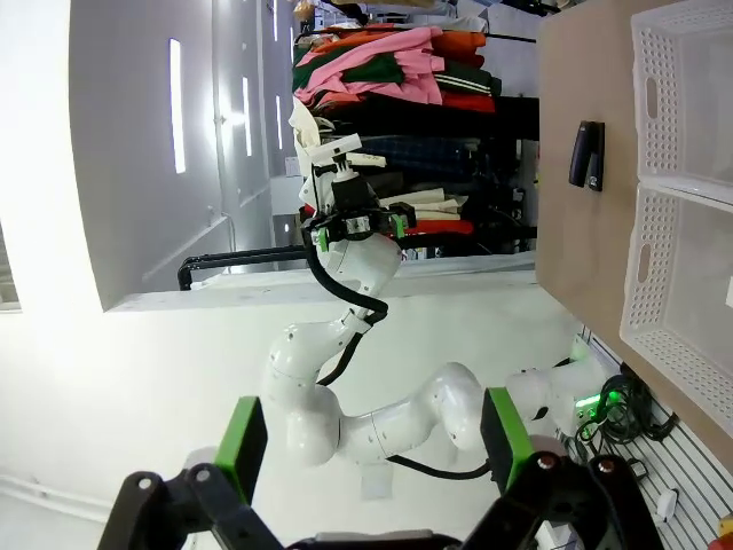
- Is the point at column 195, row 24 more than 2 meters from where the picture was taken?
= yes
- Is the point at column 475, row 503 more than 3.6 meters from where the picture was taken?
= no
- Is the point at column 223, row 214 more than 2.1 meters from where the picture was taken?
= yes
- Is the point at column 586, row 148 more than 1.1 meters from where the picture was taken?
= no
- Is the point at column 125, row 158 more than 3 meters from where the picture was taken?
= no
- Is the point at column 477, row 95 more than 1 meter from where the picture was taken?
= yes
- Determine the distance from the point at column 195, row 24 to the point at column 223, row 214. Measure in meters.
= 1.93
